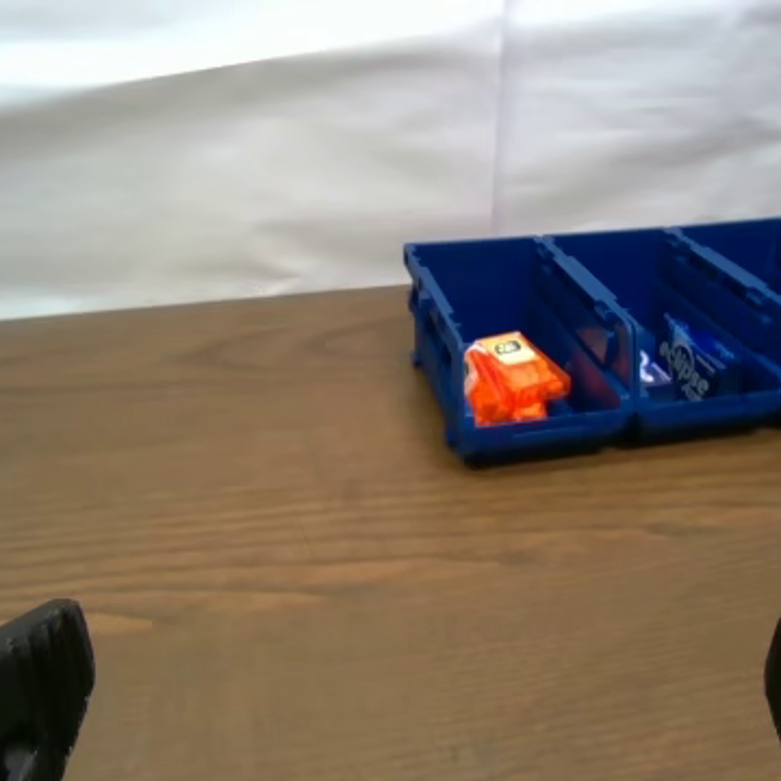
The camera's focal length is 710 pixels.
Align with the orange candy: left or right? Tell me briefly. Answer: It's right for the orange candy.
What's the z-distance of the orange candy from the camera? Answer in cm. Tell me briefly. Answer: That's 40.8 cm.
